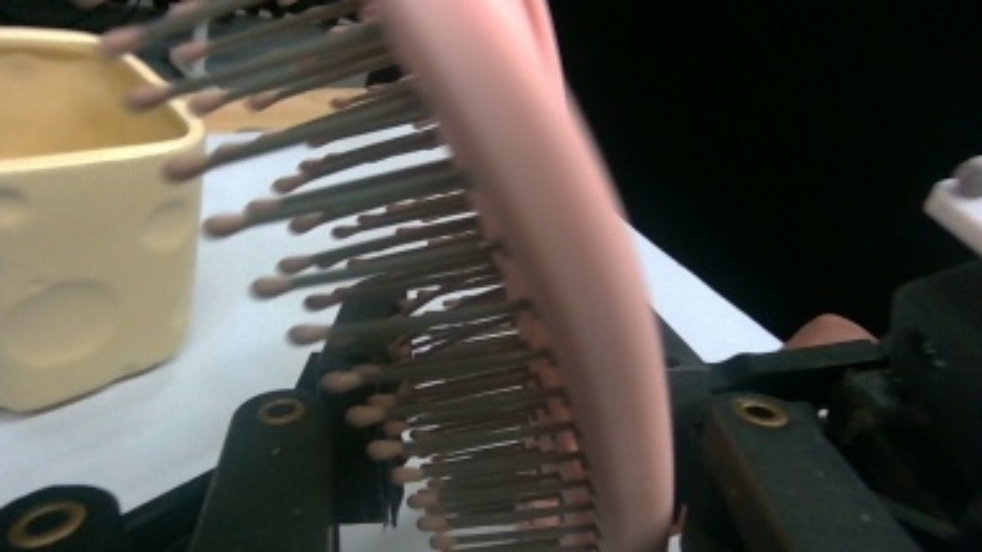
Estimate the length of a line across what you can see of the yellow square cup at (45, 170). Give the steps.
Physical span ~ 13.5 cm
Edge pixels: (45, 29), (45, 405)
Span in pixels = 405 - 29 = 376 px
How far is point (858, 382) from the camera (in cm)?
13.8
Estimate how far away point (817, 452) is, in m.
0.063
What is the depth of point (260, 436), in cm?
6.8
